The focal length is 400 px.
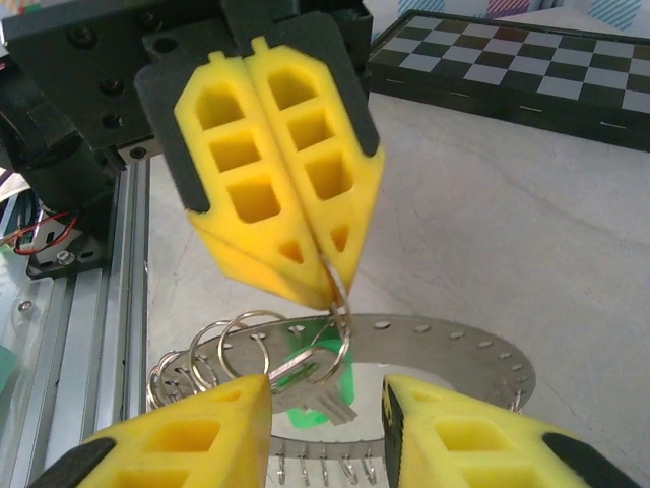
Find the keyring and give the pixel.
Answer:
[340, 344]

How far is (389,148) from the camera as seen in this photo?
44.0 centimetres

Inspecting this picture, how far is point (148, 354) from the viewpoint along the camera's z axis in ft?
0.959

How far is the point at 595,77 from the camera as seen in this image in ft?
1.425

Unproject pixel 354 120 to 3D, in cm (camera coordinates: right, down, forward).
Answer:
(0.9, -3.1, 10.0)

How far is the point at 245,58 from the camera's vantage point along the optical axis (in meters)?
0.100

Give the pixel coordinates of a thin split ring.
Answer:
[340,305]

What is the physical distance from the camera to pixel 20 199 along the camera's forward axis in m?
0.426

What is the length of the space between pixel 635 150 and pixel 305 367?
467mm

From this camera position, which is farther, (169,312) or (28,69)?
(169,312)

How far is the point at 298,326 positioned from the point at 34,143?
32.5cm

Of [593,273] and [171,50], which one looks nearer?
[171,50]

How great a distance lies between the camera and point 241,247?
9.2 centimetres

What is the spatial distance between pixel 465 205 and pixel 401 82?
205mm

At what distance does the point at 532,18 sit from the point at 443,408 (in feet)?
2.554

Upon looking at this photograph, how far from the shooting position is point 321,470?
9.24 inches

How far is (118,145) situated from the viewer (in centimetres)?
12.9

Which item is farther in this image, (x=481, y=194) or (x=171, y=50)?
(x=481, y=194)

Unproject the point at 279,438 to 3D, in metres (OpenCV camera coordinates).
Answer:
(-0.024, 0.114, 0.234)
